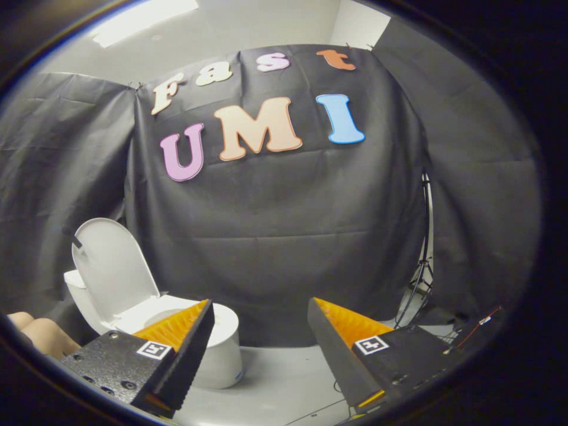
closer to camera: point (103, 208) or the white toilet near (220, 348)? white toilet near (220, 348)
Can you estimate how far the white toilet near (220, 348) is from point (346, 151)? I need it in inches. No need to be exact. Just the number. 35
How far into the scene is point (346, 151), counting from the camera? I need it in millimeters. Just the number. 699
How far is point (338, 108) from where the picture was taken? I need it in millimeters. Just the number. 685
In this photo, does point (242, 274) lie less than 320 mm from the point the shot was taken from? No.
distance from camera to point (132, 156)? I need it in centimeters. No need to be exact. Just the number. 79
